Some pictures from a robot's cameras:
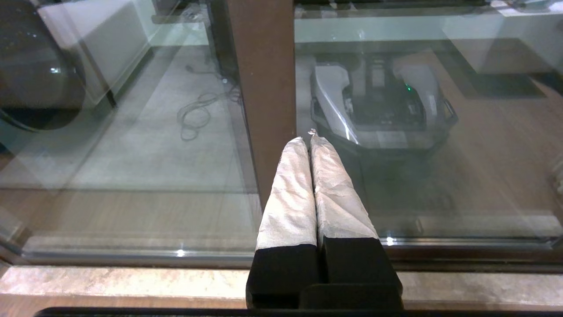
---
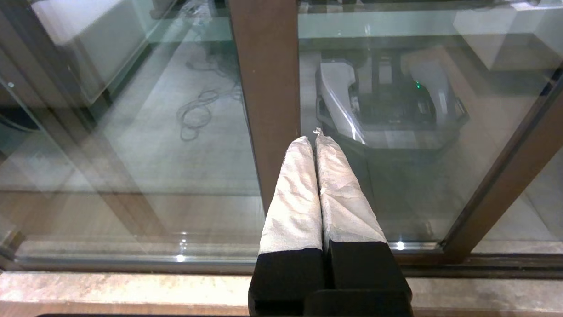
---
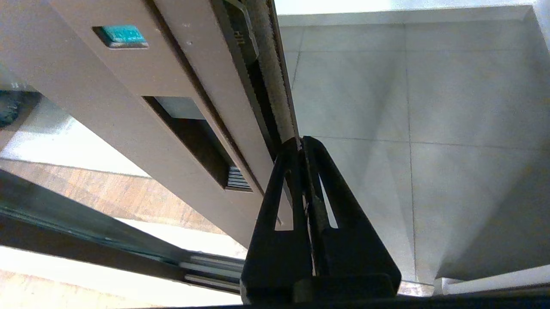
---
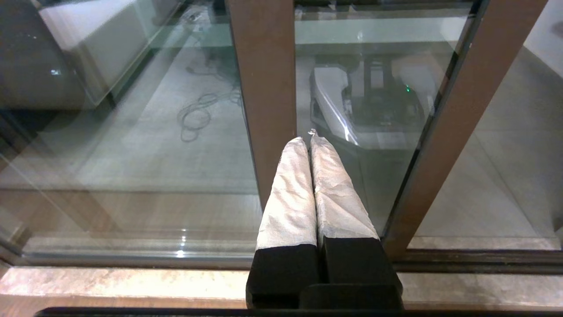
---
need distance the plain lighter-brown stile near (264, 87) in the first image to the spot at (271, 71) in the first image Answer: about 1.4 cm
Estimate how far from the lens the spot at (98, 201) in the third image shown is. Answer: about 130.4 cm
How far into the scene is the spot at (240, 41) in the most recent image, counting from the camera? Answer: about 18.7 cm
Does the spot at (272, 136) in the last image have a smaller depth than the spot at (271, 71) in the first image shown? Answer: no
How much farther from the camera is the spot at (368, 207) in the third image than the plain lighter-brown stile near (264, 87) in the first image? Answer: 91.6 cm
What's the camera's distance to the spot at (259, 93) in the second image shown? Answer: about 22.4 cm
